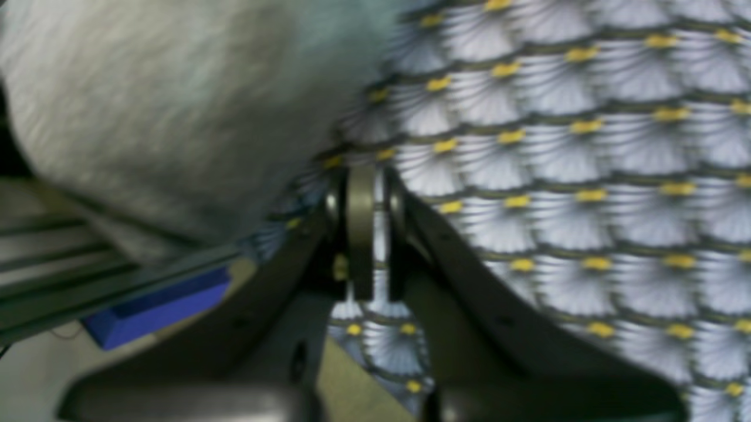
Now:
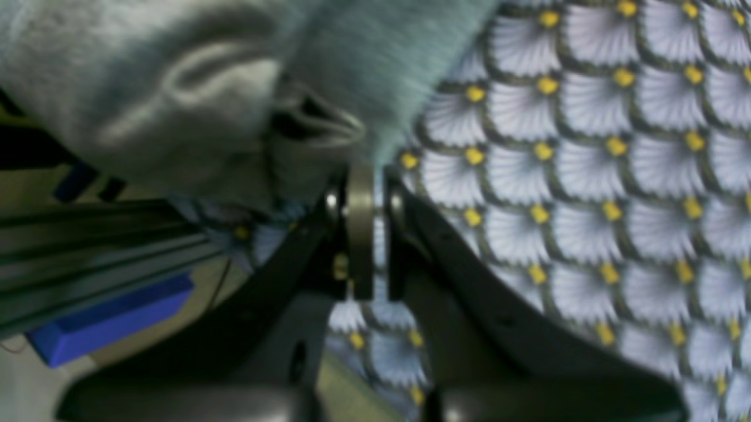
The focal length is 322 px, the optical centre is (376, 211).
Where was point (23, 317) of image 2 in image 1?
[79, 306]
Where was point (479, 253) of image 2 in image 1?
hidden
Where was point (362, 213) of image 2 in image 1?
moved
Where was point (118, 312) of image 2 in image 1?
[161, 304]
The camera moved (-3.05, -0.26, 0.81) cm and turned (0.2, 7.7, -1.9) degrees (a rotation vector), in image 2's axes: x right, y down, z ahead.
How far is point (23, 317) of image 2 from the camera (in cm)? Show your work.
Match in image 1: (79, 306)
Lens distortion: too large to triangulate
Depth ≈ 19.1 cm
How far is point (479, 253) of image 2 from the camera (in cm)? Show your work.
Match in image 1: hidden, so can't triangulate
Depth ≈ 14.0 cm
